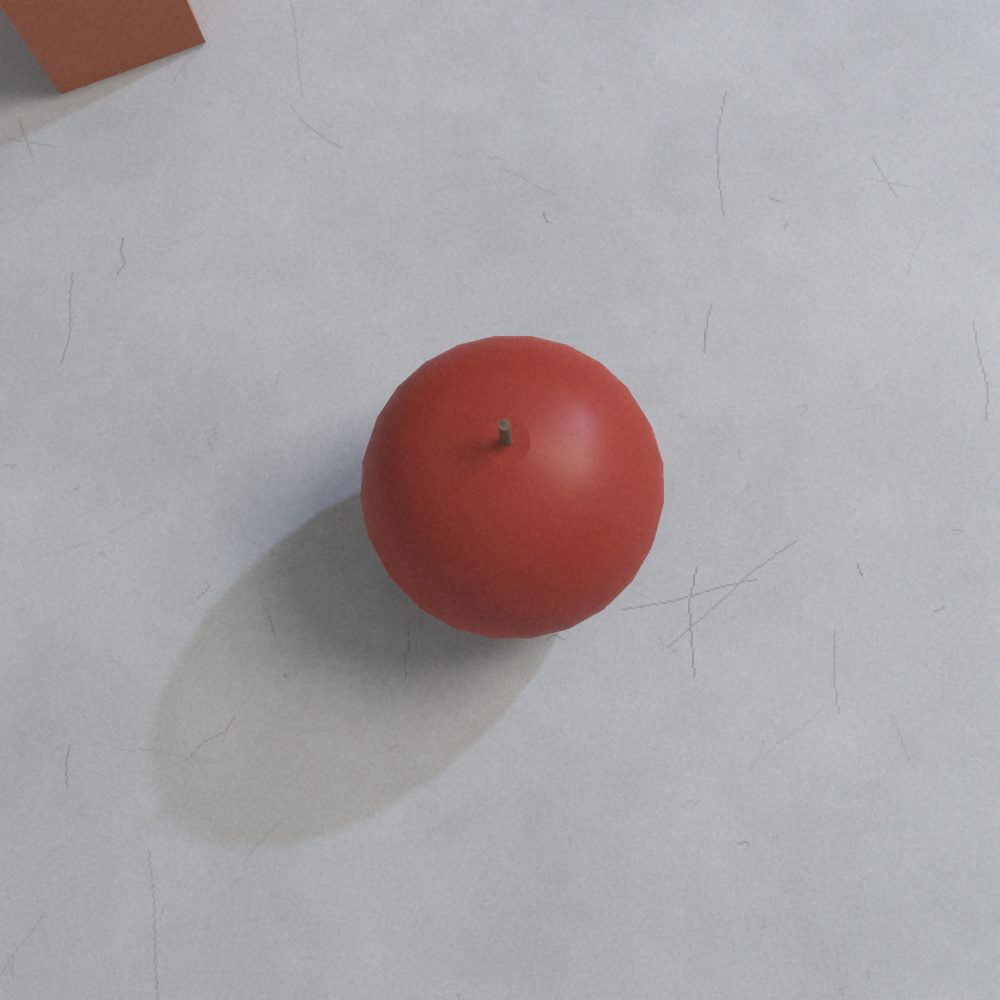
(1) Tell me how far into the scene pixel x=933, y=653 sits, measured from the camera.
Solution: 277 millimetres.
(2) Tell me how far into the scene pixel x=571, y=559 sits, measured from the camera.
Solution: 232 millimetres.
(3) Tell me how far into the scene pixel x=811, y=183 sits, measured from the camera.
Solution: 315 millimetres.
(4) Tell me how far into the scene pixel x=596, y=487 sits, measured from the camera.
Solution: 231 millimetres.
